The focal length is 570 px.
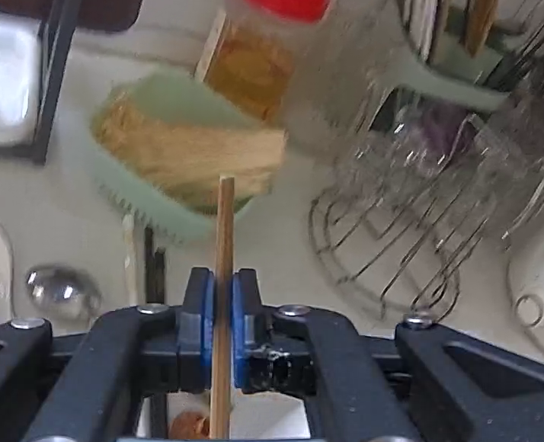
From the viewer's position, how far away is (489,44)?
24.32 inches

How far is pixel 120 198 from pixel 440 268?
0.325 meters

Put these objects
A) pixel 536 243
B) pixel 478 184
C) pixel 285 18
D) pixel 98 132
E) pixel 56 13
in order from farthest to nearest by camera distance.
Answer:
pixel 536 243
pixel 478 184
pixel 285 18
pixel 98 132
pixel 56 13

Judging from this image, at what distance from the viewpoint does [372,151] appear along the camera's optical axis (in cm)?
48.0

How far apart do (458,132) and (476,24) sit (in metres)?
0.158

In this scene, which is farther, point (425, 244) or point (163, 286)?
point (425, 244)

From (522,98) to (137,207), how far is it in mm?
426

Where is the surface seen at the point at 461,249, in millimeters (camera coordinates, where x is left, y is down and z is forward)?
(-203, 34, 591)

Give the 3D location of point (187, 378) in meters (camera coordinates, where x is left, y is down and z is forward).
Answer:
(0.015, 0.029, 0.100)

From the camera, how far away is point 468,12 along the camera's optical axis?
0.556 metres

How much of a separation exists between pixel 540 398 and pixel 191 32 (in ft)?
1.833

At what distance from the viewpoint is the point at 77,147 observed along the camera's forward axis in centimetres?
46.6

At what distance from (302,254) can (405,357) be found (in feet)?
1.333

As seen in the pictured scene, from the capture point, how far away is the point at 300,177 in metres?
0.569

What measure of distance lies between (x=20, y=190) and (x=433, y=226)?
39.9 cm

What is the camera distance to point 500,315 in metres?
0.562

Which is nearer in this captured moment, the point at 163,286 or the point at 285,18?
the point at 163,286

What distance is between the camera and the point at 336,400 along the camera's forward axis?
0.246 ft

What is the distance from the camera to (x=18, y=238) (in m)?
0.386

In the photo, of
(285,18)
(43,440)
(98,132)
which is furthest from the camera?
(285,18)

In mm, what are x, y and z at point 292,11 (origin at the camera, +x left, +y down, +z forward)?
(-19, -178, 466)

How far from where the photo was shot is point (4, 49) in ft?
1.587

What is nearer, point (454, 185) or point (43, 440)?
point (43, 440)
